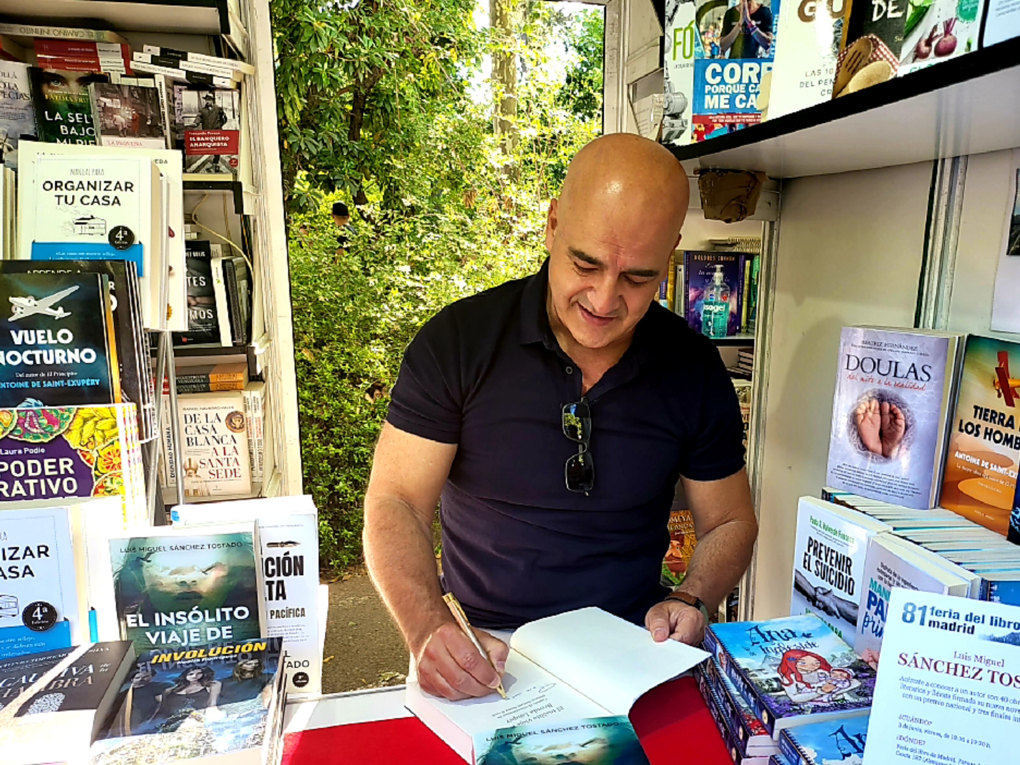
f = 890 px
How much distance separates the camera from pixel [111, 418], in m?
1.040m
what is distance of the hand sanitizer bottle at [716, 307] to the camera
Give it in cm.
177.1cm
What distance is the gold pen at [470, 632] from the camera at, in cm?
92.9cm
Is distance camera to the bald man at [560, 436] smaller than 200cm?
yes
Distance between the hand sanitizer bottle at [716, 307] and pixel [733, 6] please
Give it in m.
0.736m
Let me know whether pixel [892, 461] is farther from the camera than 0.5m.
yes
